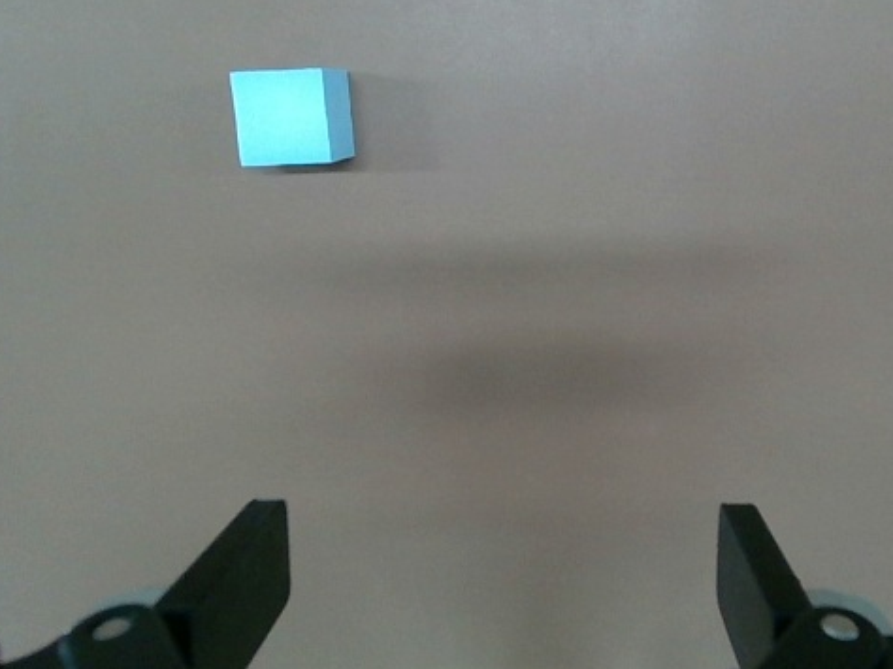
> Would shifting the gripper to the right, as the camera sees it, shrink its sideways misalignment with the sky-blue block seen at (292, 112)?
No
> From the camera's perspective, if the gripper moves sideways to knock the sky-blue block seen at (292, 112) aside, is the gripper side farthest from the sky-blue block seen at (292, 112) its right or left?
Right
